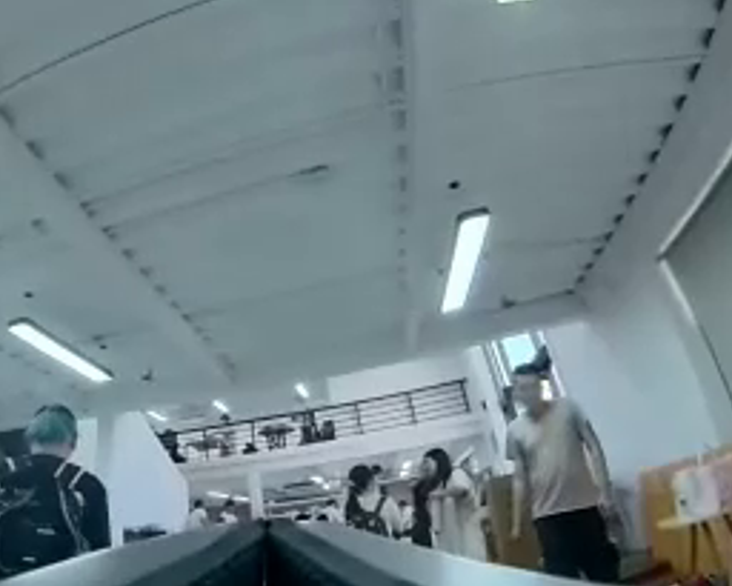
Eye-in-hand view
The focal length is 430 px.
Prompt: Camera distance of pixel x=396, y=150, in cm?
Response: 239 centimeters

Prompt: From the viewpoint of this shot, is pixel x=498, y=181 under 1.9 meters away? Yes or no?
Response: no

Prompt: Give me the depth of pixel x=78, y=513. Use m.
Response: 1.01 meters

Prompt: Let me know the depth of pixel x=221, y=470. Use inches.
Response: 175 inches

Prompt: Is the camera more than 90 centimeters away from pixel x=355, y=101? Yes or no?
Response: yes

